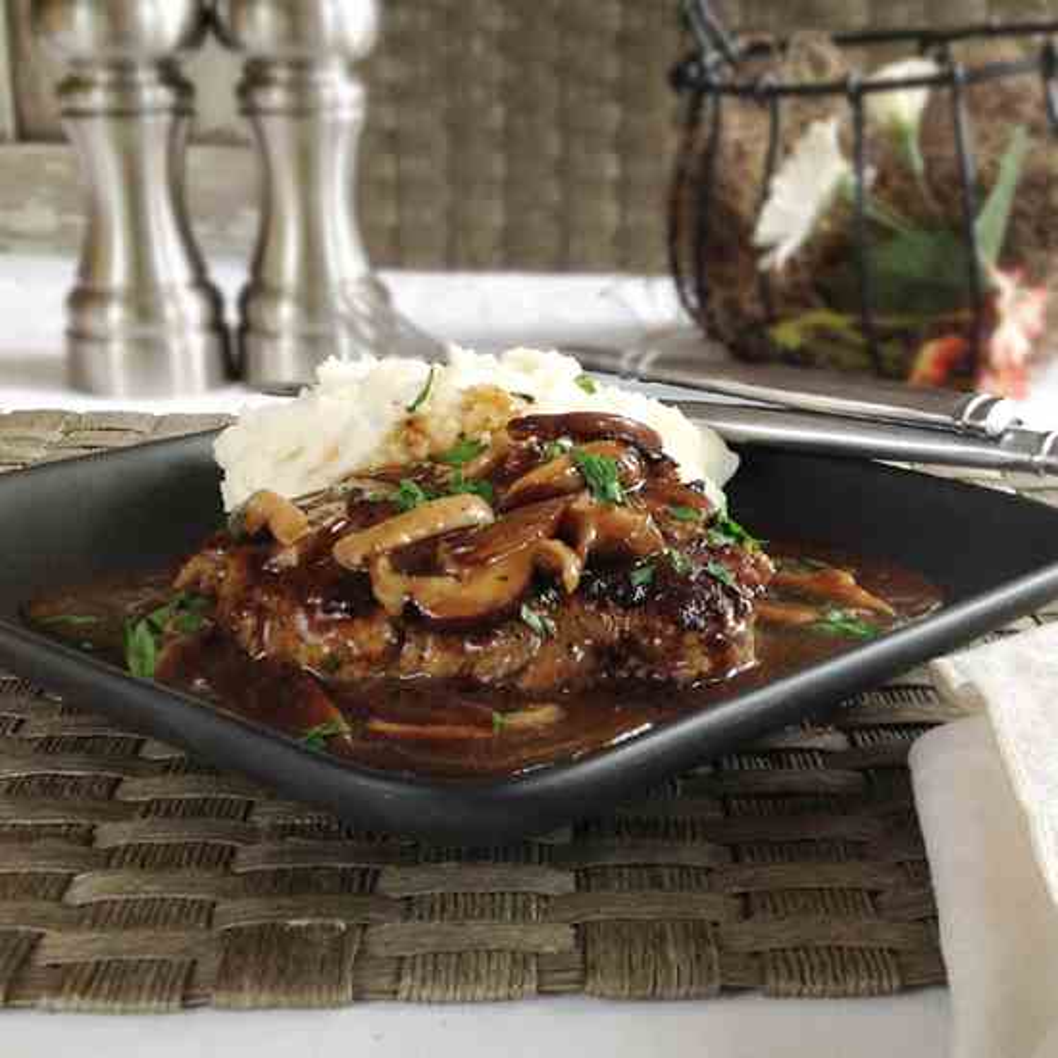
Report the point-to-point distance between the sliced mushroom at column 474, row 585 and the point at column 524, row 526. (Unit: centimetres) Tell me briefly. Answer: Roughly 1.9 centimetres in a straight line.
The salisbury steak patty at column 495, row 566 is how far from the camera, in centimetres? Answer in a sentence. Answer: It's about 49.7 centimetres away.
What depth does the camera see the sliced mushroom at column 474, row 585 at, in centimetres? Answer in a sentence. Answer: The sliced mushroom at column 474, row 585 sits about 49.3 centimetres away.
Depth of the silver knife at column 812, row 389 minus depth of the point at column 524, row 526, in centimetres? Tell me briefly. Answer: About 14.4 centimetres further away.
